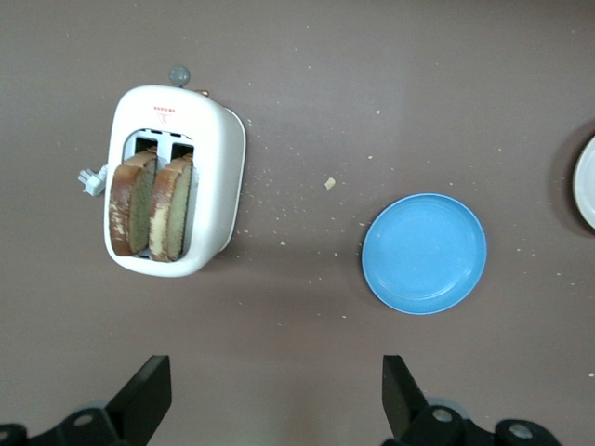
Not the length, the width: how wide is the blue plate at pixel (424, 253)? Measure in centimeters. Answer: 20.0 cm
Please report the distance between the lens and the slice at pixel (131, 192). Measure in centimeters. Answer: 34.8 cm
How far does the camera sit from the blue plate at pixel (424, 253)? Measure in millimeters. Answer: 588 mm
